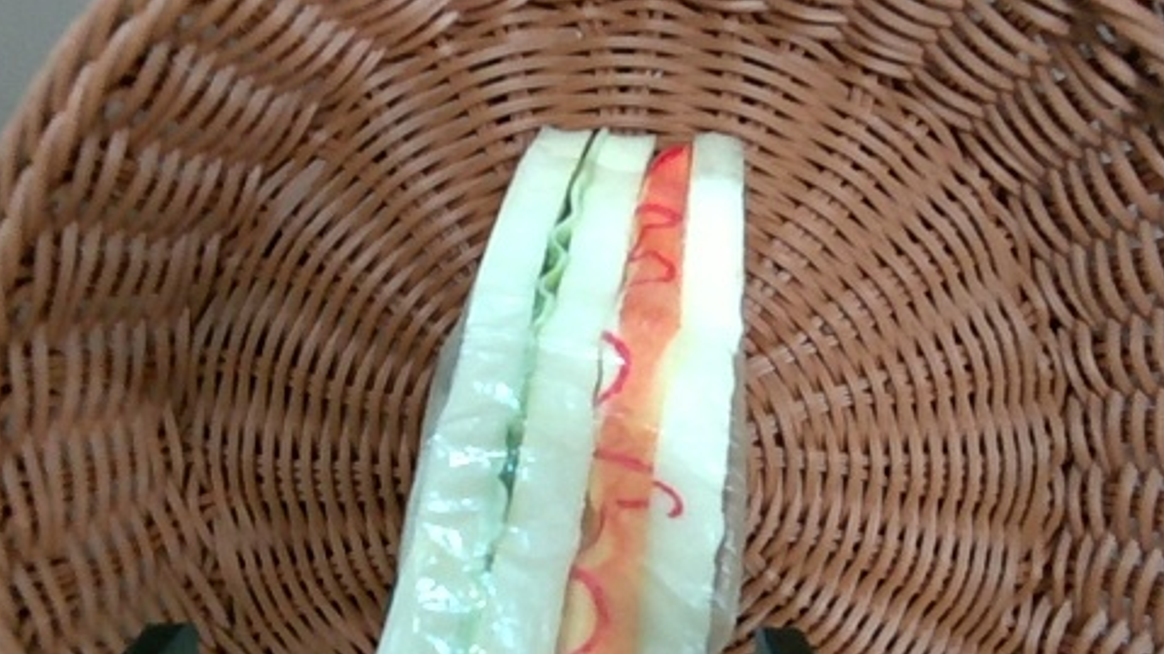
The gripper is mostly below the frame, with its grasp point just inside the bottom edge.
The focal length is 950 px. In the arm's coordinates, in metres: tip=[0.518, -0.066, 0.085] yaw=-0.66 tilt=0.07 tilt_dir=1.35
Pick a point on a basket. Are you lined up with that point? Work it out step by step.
Basket: at (1036, 227)
Where the gripper would land: (483, 640)
Offset right in the picture: about 0.125 m
Offset up in the picture: about 0.070 m
Picture right, in the arm's axes = (cos(yaw), sin(yaw)) = (cos(-0.66), sin(-0.66)) = (0.790, -0.613)
Picture up, in the arm's axes = (-sin(yaw), cos(yaw)) = (0.613, 0.790)
Move = offset right * picture right + offset up * picture up = 0.125 * (0.790, -0.613) + 0.070 * (0.613, 0.790) = (0.142, -0.021) m
Target = tip + move = (0.518, -0.066) + (0.142, -0.021) = (0.660, -0.087) m
Distance to move = sqrt(0.142^2 + (-0.021)^2) = 0.144 m
Lined up (within 0.02 m)? 0.144 >= 0.02, so no
